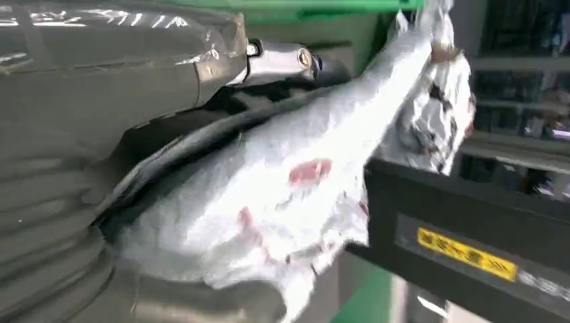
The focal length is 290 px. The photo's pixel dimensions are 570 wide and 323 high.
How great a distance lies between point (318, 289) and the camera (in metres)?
0.44

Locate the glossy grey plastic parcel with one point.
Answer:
(269,222)

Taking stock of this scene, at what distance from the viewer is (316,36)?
333 mm
